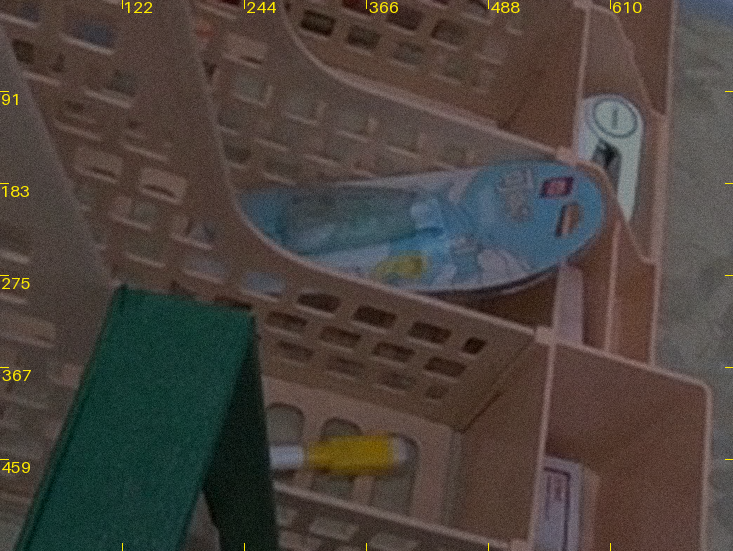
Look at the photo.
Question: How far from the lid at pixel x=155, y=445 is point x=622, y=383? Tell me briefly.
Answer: Just about 248 mm.

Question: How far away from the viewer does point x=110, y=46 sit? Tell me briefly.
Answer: That's 337 mm.

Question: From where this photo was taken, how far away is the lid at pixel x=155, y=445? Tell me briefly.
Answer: 222 mm, roughly.

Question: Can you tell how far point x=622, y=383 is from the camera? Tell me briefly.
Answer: The depth is 432 mm.

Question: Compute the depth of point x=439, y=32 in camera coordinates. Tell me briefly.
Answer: I'd estimate 543 mm.

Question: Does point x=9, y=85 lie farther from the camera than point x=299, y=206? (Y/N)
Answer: N

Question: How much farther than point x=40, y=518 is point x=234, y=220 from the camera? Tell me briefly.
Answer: Approximately 175 mm.

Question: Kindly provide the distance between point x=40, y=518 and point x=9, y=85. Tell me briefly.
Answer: approx 77 mm

